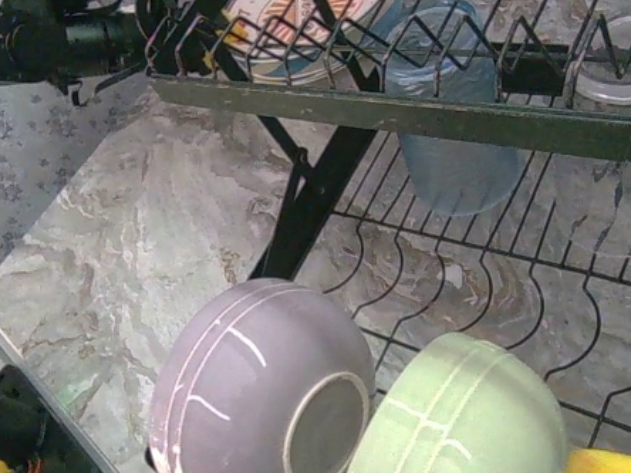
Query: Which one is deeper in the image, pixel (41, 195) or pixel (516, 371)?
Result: Pixel (41, 195)
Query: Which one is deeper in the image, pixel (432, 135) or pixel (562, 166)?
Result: Pixel (562, 166)
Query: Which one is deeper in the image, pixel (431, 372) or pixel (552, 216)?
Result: Pixel (552, 216)
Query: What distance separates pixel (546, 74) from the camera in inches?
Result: 17.9 inches
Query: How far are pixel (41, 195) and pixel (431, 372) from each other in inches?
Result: 27.3 inches
